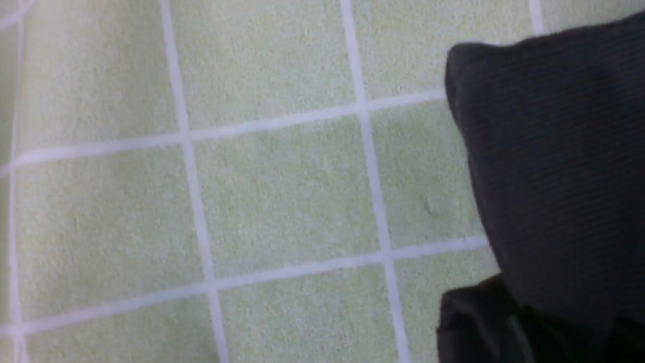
The camera is separated from the surface at (358, 8) by 6.4 inches.
Straight-line distance, the surface at (232, 214) to the surface at (350, 106): 1.6 inches.
From the lens, the surface at (114, 18) is about 6.1 inches away.
The distance from the camera to the surface at (95, 135) is 6.1 inches.
